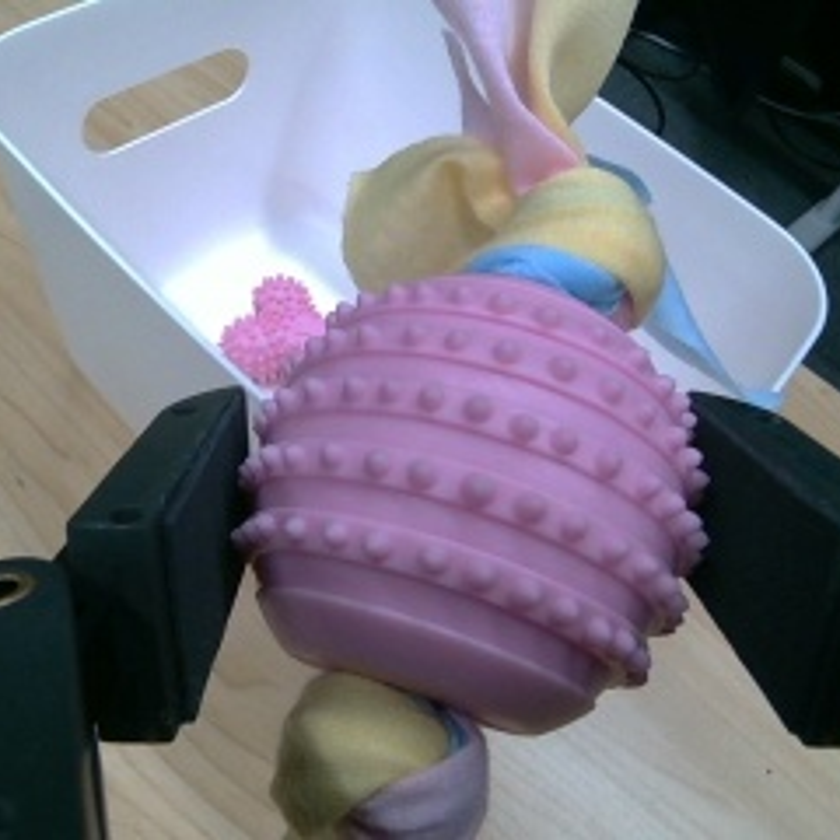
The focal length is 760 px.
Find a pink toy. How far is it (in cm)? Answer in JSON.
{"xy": [470, 533], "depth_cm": 7.6}
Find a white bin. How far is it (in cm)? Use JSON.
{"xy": [169, 218], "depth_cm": 36.5}
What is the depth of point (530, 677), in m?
0.076
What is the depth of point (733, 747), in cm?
31.2
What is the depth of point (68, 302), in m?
0.283
